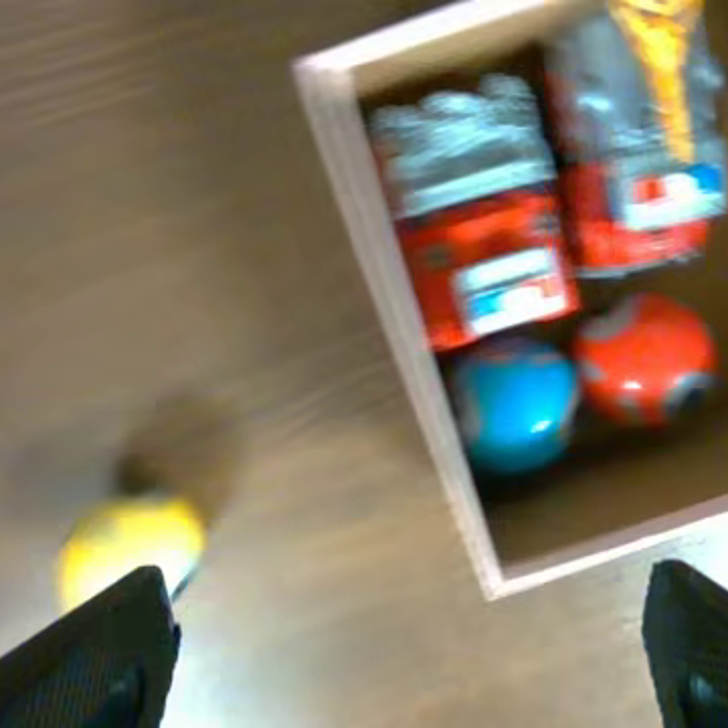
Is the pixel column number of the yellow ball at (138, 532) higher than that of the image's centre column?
no
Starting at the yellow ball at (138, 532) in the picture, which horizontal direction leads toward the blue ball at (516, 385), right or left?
right
